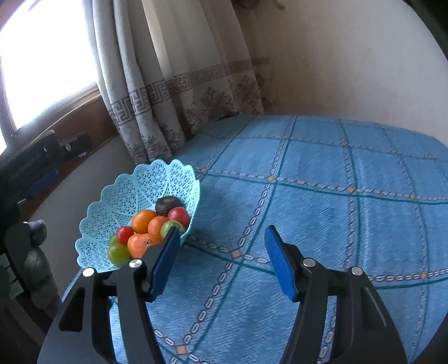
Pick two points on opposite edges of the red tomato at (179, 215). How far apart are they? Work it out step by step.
Real size ≈ 2.7 cm
Opposite edges: (170, 210), (190, 221)
Size in the image = √((190 - 170)² + (221 - 210)²) = 23 px
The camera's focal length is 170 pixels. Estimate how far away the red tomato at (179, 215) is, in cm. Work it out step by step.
Distance from the camera = focal length × real size / size in the image = 170 × 2.7 / 23 = 20.0 cm
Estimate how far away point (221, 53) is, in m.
0.467
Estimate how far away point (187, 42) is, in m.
0.381
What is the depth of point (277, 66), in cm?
81.8
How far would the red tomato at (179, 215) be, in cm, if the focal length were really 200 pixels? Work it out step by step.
Distance from the camera = focal length × real size / size in the image = 200 × 2.7 / 23 = 23.5 cm
